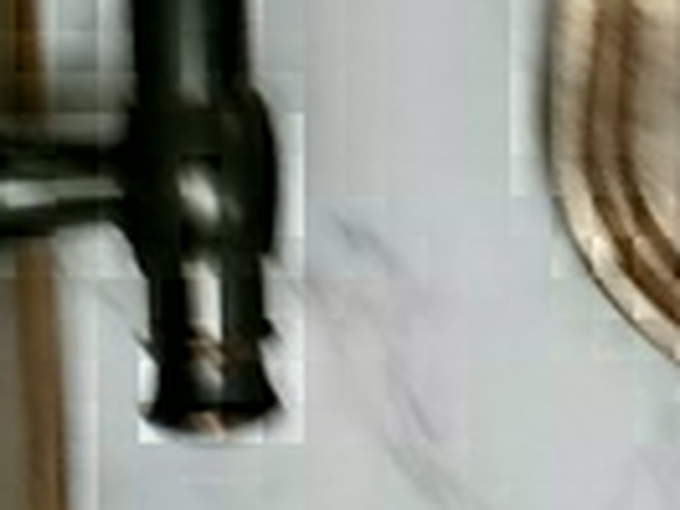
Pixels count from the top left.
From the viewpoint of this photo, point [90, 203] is 26.5 cm away.
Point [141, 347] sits 35.0 cm from the camera.
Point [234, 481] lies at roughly 35.2 cm from the camera.
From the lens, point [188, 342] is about 26.4 cm away.
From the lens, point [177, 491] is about 35.3 cm away.
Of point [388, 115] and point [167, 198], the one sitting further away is point [388, 115].
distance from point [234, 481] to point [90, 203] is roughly 10.7 cm
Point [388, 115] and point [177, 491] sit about 9.5 cm from each other.
